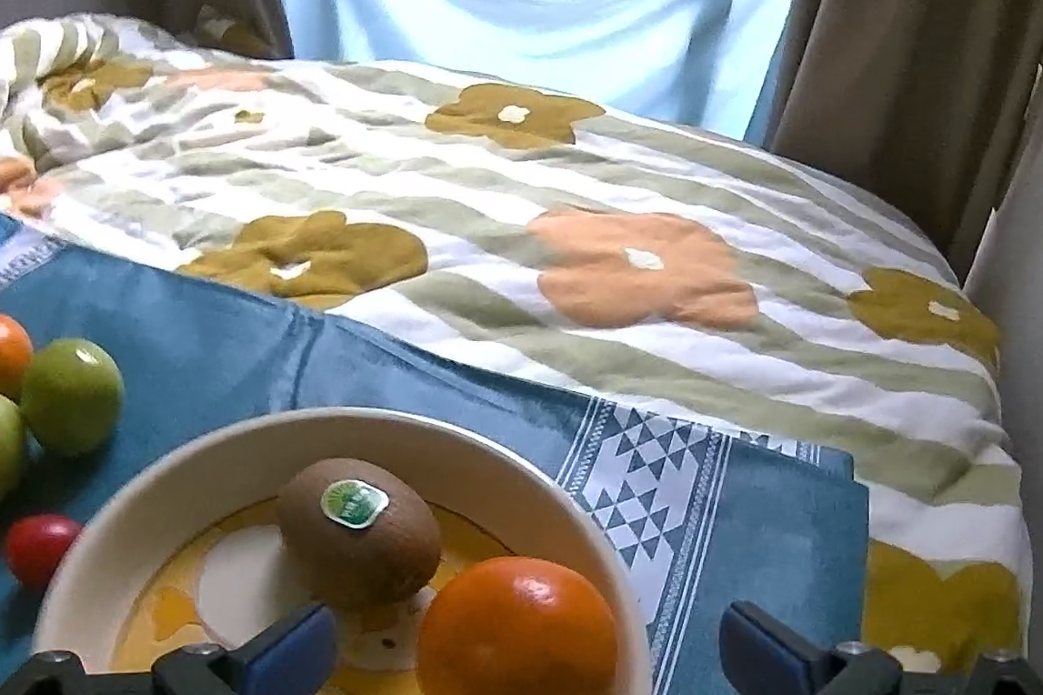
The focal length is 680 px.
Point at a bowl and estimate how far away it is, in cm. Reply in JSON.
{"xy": [238, 468], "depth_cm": 24.7}
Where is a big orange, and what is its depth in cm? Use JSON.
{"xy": [516, 639], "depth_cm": 17.8}
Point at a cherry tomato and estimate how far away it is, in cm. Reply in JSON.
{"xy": [36, 541], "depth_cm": 21.0}
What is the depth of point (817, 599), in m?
0.252
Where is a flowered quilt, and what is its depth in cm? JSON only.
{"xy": [531, 233], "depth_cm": 78.3}
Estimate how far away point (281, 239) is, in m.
0.748
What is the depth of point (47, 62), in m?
0.868
